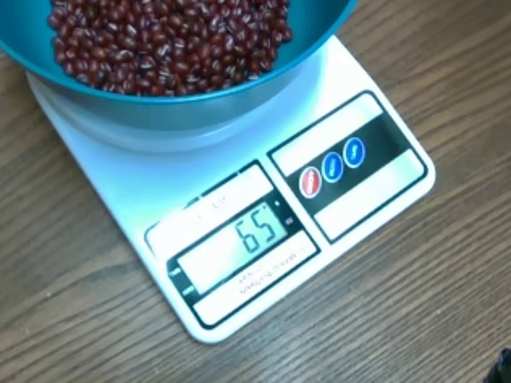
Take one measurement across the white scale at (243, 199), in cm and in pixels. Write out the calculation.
Actual span ≈ 15.0 cm
Edges: (114, 217), (353, 57)
Apparent span = √((353 - 114)² + (217 - 57)²) = 288 px
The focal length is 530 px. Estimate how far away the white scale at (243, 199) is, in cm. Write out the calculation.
Depth = focal length · actual span / apparent span = 530 · 15.0 / 288 = 27.6 cm
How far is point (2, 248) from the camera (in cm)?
26.3
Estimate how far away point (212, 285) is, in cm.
24.6
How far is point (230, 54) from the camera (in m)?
0.251
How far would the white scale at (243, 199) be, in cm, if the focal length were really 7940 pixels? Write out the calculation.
Depth = focal length · actual span / apparent span = 7940 · 15.0 / 288 = 413.5 cm
